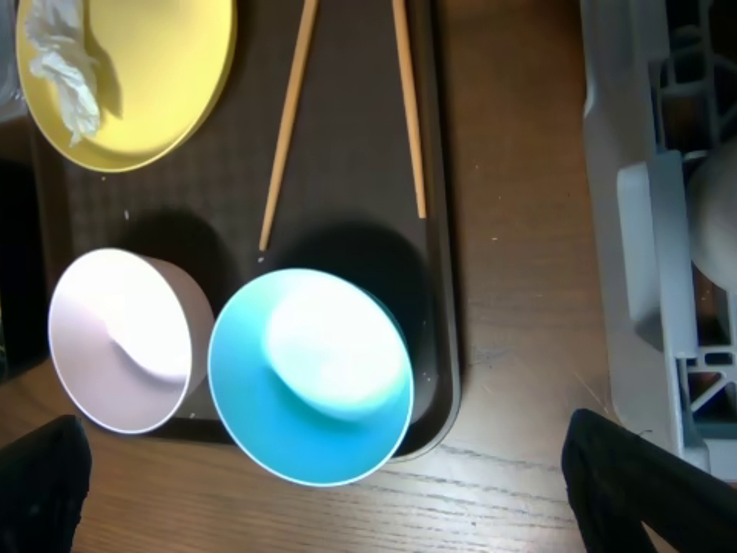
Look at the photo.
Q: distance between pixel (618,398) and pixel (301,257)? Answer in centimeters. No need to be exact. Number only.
19
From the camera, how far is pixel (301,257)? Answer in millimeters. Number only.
308
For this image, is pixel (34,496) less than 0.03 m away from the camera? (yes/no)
no
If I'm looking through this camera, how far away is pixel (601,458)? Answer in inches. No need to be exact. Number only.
3
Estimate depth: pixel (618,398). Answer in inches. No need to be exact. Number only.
10
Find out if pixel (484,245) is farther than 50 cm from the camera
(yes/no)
no
